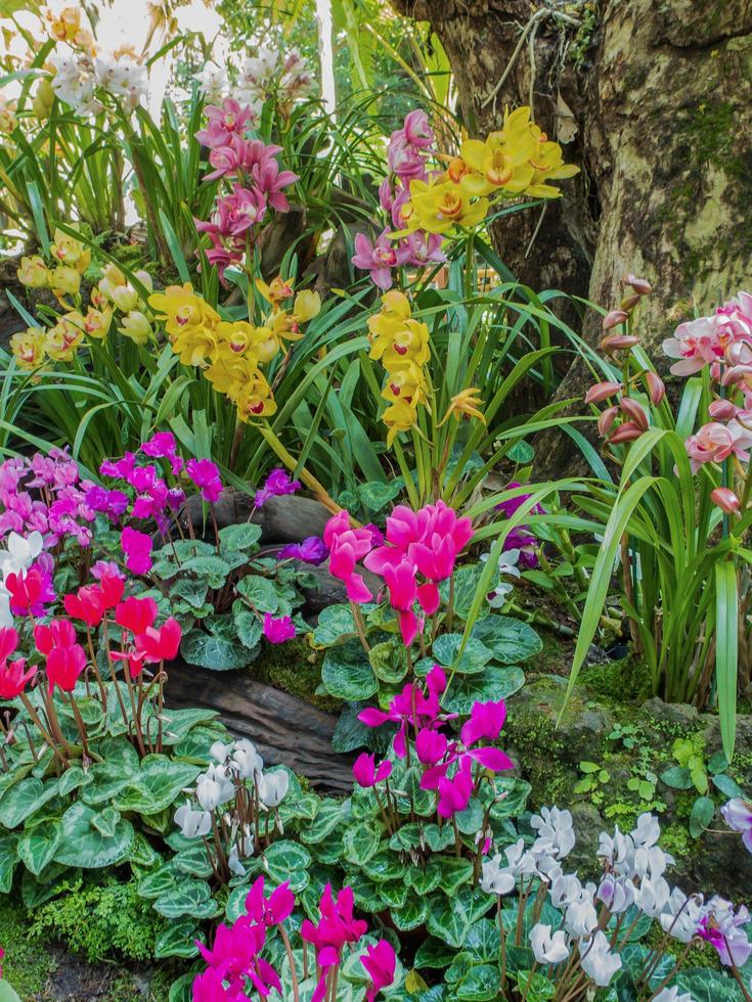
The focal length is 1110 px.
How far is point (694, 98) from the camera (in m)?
1.468
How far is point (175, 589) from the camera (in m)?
1.334
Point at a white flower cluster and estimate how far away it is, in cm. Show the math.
Pixel: (227, 800)
Endpoints: (227, 863), (255, 746)
Span in pixels = sqrt((255 - 227)**2 + (863 - 746)**2) = 120 px
Actual span ~ 11.0 cm
Depth = focal length * actual span / span in pixels = 1110 * 11.0 / 120 = 101.8 cm
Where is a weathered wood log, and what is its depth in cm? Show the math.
Pixel: (267, 721)
Endpoints: (171, 666), (351, 772)
Span in pixels = sqrt((351 - 171)**2 + (772 - 666)**2) = 209 px
Actual span ~ 24.1 cm
Depth = focal length * actual span / span in pixels = 1110 * 24.1 / 209 = 128.0 cm
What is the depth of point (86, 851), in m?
1.044
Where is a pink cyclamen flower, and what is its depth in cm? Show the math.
Pixel: (348, 554)
Endpoints: (339, 512), (359, 602)
Span in pixels = sqrt((359 - 339)**2 + (602 - 512)**2) = 92 px
Actual span ~ 8.6 cm
Depth = focal length * actual span / span in pixels = 1110 * 8.6 / 92 = 103.8 cm
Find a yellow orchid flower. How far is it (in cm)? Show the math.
Pixel: (442, 208)
Endpoints: (412, 209), (487, 206)
Span in pixels = sqrt((487 - 412)**2 + (209 - 206)**2) = 75 px
Actual span ~ 8.6 cm
Depth = focal length * actual span / span in pixels = 1110 * 8.6 / 75 = 127.3 cm
